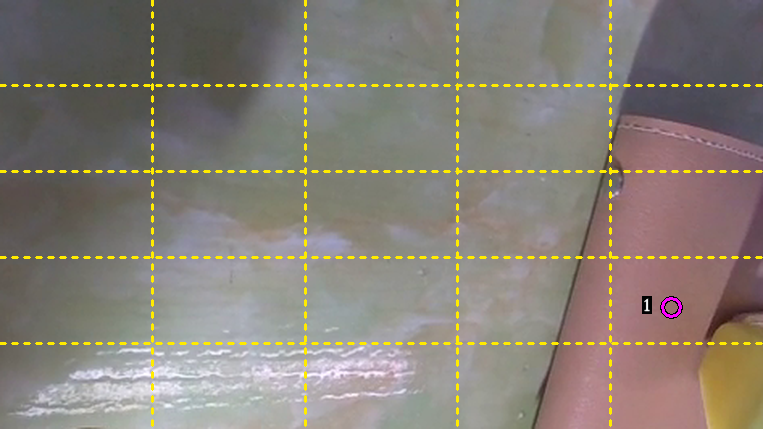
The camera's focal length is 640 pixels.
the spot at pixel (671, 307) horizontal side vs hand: right
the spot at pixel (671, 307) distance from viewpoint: 152 millimetres
